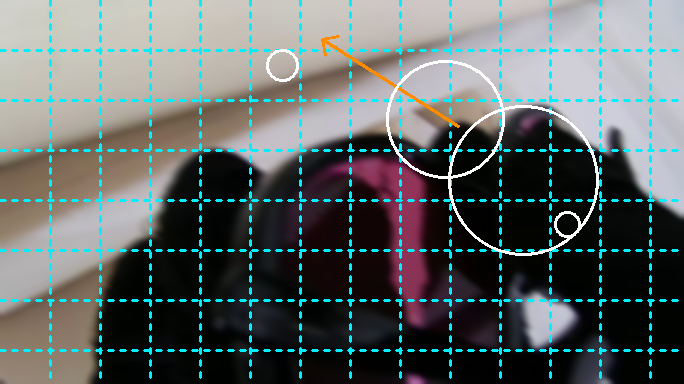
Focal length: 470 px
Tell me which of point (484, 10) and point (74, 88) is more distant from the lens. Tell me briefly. Of point (484, 10) and point (74, 88), the camera is farther from point (484, 10).
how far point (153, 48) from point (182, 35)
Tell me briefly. The Euclidean distance from point (153, 48) to point (182, 35) measures 1.9 cm.
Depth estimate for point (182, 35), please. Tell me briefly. The camera is separated from point (182, 35) by 30.0 cm.
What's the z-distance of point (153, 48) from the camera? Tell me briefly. The range from the camera to point (153, 48) is 29.9 cm.
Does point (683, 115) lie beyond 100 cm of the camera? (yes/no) no
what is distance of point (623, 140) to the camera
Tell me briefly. In this image, the depth of point (623, 140) is roughly 56.5 cm.
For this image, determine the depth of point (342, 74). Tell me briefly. Point (342, 74) sits 48.1 cm from the camera.
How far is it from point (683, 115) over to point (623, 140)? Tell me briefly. The straight-line distance between point (683, 115) and point (623, 140) is 14.0 cm.
